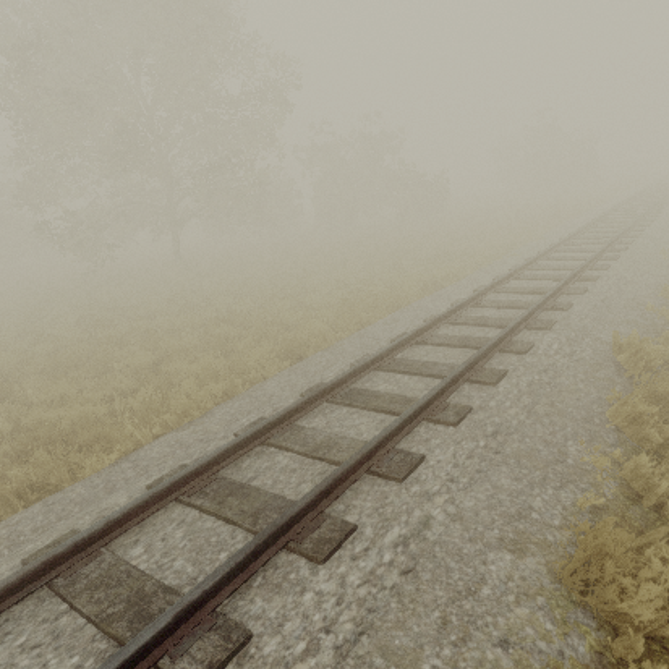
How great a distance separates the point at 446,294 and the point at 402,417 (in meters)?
7.48

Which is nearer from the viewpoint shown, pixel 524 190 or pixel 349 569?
pixel 349 569

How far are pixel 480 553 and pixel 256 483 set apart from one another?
2412 millimetres

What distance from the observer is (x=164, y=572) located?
4665 mm

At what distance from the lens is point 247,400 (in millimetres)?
8362

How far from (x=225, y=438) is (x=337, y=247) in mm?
19064

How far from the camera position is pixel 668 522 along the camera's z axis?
486 cm

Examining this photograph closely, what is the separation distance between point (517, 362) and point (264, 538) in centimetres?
480

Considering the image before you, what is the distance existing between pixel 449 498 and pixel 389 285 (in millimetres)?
10964

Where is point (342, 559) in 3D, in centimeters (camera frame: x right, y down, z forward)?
(9, 180, 443)

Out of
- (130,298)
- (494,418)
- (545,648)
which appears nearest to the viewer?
(545,648)

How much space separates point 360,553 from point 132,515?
2300mm

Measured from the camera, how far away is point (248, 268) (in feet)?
70.4

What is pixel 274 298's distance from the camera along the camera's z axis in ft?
51.6

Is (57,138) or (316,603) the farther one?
(57,138)

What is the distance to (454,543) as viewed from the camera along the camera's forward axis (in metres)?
4.59

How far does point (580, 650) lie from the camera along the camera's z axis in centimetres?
377

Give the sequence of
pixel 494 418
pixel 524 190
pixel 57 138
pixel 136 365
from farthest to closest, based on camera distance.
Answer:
pixel 524 190
pixel 57 138
pixel 136 365
pixel 494 418

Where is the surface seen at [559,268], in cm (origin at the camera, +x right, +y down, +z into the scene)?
(590, -177, 1303)

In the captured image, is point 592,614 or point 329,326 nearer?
point 592,614
